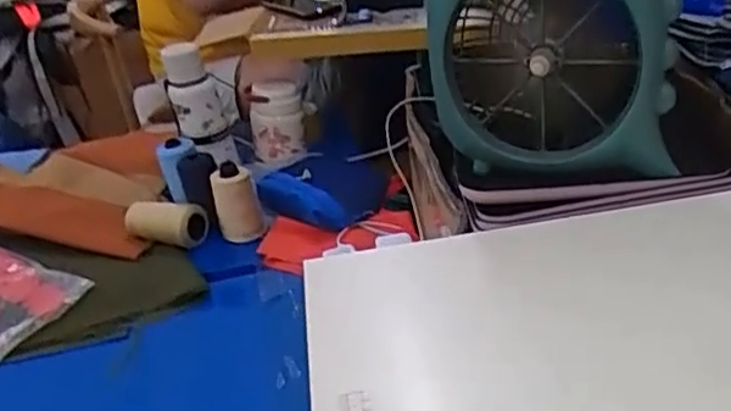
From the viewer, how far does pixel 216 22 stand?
4.851 ft

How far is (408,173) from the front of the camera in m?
1.066

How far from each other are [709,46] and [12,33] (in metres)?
2.087

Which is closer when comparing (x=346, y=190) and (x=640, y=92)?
(x=640, y=92)

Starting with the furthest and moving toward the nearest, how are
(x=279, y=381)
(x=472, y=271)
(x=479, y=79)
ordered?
(x=279, y=381)
(x=479, y=79)
(x=472, y=271)

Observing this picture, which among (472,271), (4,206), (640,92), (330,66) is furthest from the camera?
(330,66)

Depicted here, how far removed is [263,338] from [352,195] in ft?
1.512

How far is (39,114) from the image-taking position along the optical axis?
2519 millimetres

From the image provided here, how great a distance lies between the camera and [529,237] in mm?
606

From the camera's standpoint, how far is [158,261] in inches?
43.24

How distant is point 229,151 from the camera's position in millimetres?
1313

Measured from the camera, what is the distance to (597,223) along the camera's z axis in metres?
0.614

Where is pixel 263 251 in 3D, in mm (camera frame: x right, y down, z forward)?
(-145, 72, 1102)

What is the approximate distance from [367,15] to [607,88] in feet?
2.333

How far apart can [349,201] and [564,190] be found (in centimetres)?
70.5

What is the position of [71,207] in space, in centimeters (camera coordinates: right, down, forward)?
(-46.3, 0.8, 125.0)

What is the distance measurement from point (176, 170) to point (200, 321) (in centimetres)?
29.6

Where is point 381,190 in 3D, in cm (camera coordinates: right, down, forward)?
(3.7, -2.5, 128.9)

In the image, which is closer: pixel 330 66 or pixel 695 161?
pixel 695 161

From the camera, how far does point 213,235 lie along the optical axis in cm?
112.4

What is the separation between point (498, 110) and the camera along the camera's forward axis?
815mm

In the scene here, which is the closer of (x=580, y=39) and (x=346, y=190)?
(x=580, y=39)

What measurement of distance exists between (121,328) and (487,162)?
0.551 metres
